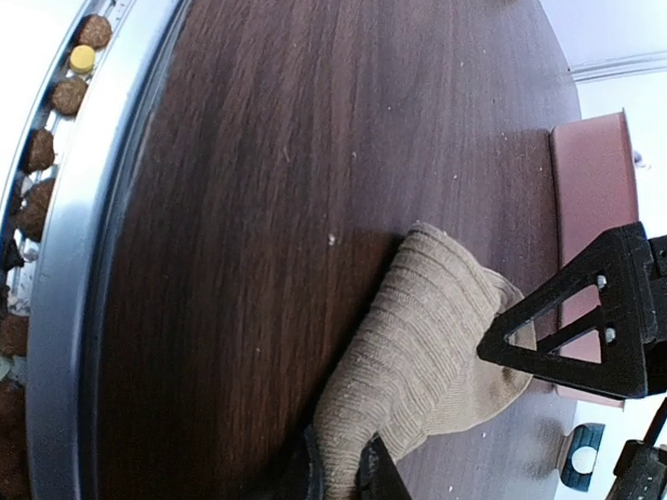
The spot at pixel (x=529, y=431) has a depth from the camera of 260 mm.
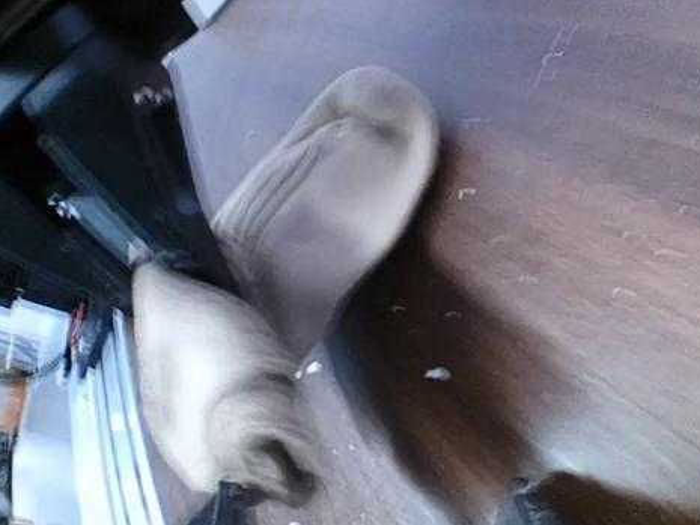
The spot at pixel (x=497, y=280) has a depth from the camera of 123 mm.
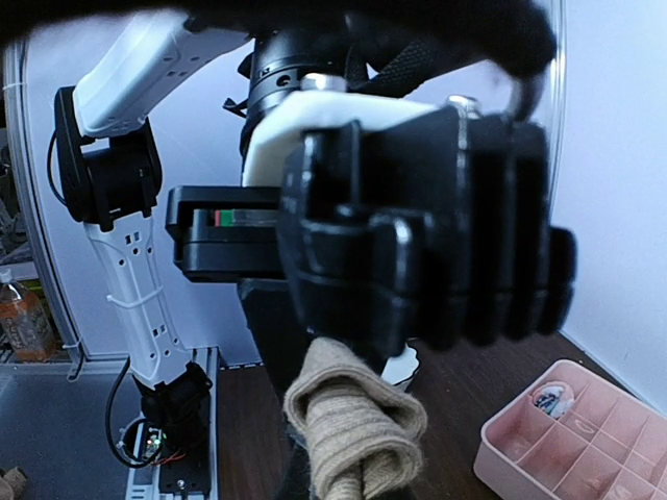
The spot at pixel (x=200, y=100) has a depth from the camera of 478 mm.
